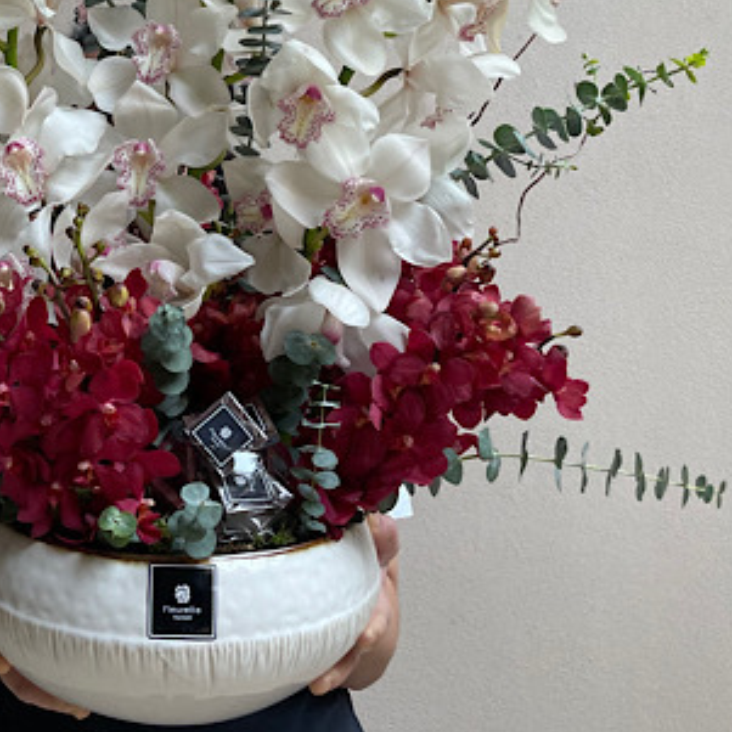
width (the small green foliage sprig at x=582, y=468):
0.1 feet
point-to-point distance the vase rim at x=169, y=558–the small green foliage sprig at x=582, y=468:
1.0 feet
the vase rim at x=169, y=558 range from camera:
5.0 feet
